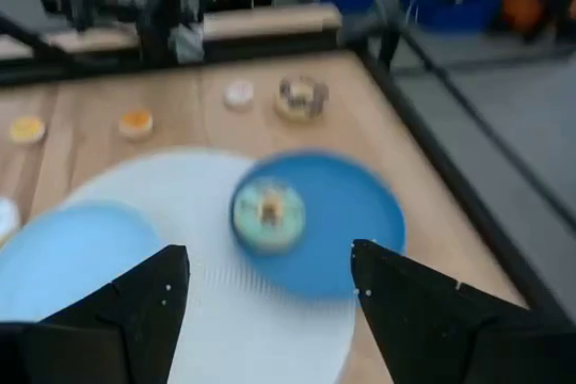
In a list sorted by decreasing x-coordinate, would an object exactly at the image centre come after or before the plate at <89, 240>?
Before

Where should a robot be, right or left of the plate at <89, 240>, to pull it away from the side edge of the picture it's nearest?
Right

